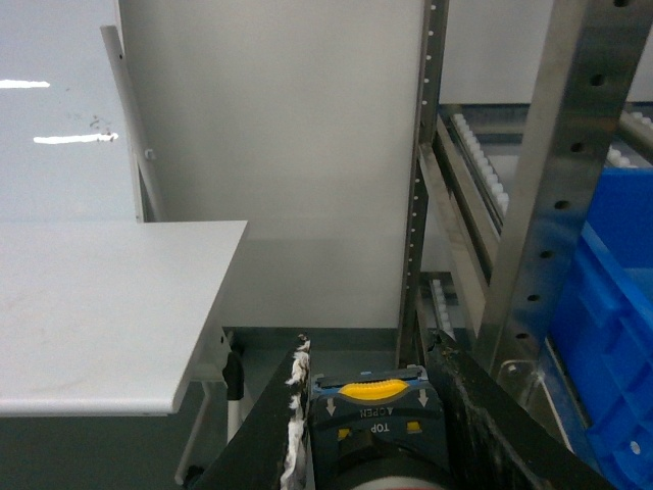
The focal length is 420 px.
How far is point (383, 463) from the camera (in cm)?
7.5
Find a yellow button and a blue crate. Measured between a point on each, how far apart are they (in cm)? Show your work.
Yellow button: pixel (380, 390), depth ≈ 8.5 cm
Blue crate: pixel (602, 329), depth ≈ 38.7 cm
Offset across the image ≈ 24.4 cm
Depth offset = 38.7 - 8.5 = 30.2 cm
Total distance = √(offset across the image² + depth offset²) = √(24.4² + 30.2²) = 38.8 cm
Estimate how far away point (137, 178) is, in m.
0.92
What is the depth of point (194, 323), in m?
0.64
